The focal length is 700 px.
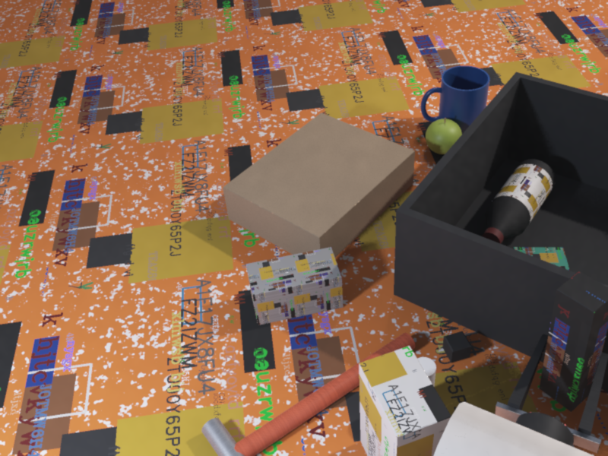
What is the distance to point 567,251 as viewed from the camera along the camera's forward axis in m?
1.09

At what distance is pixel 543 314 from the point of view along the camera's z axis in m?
0.89

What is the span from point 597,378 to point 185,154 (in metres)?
0.85

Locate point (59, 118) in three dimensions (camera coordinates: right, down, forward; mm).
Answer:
(-510, -228, 1461)

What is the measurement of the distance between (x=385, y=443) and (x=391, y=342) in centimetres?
22.1

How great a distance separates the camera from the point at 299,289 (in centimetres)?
99.1

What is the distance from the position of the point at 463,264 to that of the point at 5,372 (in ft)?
2.16

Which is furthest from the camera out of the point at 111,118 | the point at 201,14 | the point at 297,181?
the point at 201,14

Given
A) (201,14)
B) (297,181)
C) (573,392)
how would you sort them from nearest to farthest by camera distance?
(573,392)
(297,181)
(201,14)

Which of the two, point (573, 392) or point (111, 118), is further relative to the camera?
point (111, 118)

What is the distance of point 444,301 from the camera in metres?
0.99

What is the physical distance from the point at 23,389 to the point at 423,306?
0.58m

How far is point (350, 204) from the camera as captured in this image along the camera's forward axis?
3.596ft

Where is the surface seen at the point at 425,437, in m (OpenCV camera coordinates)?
(0.125, 0.215, 0.718)

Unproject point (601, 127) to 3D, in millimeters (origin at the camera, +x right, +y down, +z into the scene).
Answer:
(475, -161, 1118)

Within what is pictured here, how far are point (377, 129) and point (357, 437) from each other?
2.172 feet

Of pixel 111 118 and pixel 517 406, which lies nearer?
pixel 517 406

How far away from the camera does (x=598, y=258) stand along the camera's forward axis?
3.516ft

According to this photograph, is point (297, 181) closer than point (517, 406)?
No

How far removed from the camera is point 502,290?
2.976 ft

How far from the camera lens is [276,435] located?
872mm

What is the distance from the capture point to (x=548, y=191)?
1.13 metres

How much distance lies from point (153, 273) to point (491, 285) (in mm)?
525
